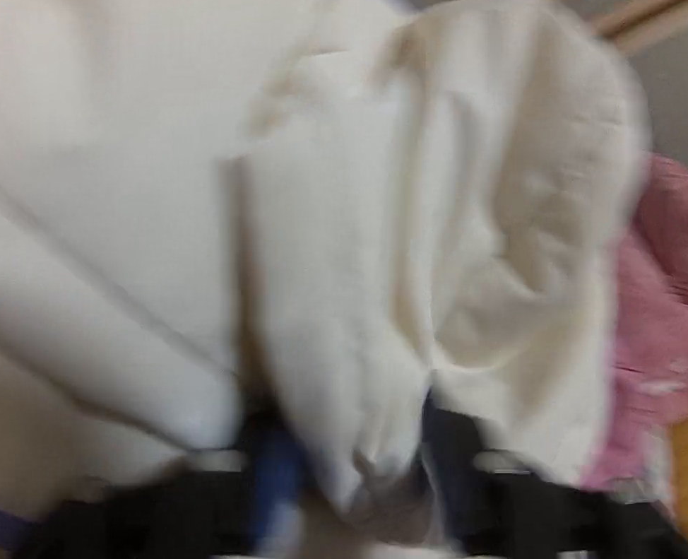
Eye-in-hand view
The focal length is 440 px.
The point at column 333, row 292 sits 9.2 cm from the camera.
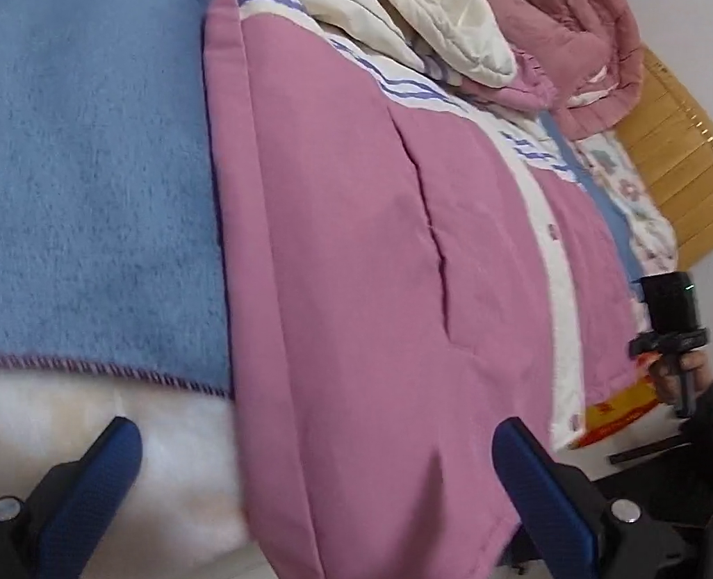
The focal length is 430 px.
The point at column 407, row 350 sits 12.8 cm from the camera.
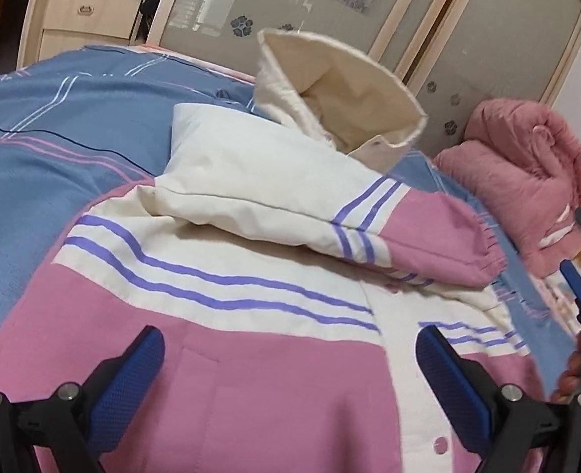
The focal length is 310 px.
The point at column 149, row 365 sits 9.6 cm from the camera.
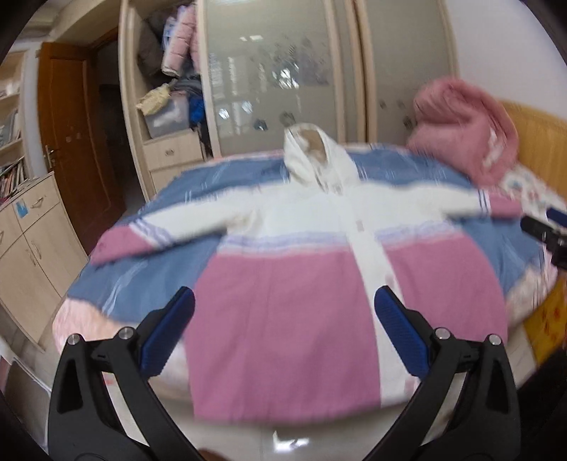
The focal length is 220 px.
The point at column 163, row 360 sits 6.7 cm from the camera.
